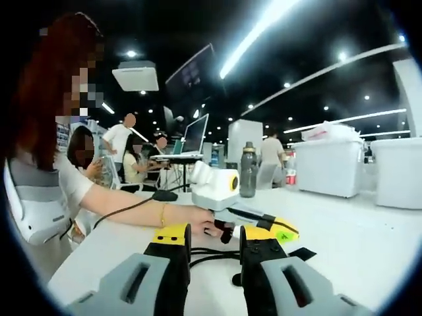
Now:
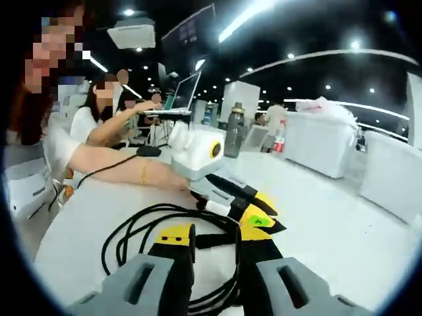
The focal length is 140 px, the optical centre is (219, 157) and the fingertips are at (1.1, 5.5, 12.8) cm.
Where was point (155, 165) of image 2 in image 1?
[173, 207]
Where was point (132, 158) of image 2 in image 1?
[148, 201]
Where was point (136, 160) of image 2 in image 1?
[153, 203]
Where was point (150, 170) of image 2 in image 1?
[168, 212]
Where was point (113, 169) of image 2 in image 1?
[129, 211]
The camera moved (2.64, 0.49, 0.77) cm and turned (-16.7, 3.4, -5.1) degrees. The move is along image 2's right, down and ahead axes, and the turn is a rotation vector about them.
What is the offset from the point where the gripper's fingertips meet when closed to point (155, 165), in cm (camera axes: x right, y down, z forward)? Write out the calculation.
In image 1: (173, 207)
Lens distortion: small
Without the rotation = (173, 207) rotated by (16.7, -3.4, 5.1) degrees = (164, 160)
Parallax in x = 164 − 155 = 9 px, too small to triangulate
Depth by eye ≈ 25.7 cm
Right of the camera ≈ -12.5 cm
Down from the camera ≈ 1.5 cm
Offset = (right, down, depth) − fingertips = (-12.5, 1.5, 25.7) − (1.1, 5.5, 12.8) = (-13.6, -4.0, 12.9) cm
Between the fingers? no
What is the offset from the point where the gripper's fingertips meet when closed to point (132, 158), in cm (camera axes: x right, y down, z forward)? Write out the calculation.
In image 1: (148, 201)
Lens distortion: too large to triangulate
Depth by eye ≈ 25.3 cm
Right of the camera ≈ -18.1 cm
Down from the camera ≈ 0.2 cm
Offset = (right, down, depth) − fingertips = (-18.1, 0.2, 25.3) − (1.1, 5.5, 12.8) = (-19.2, -5.3, 12.5) cm
Between the fingers? no
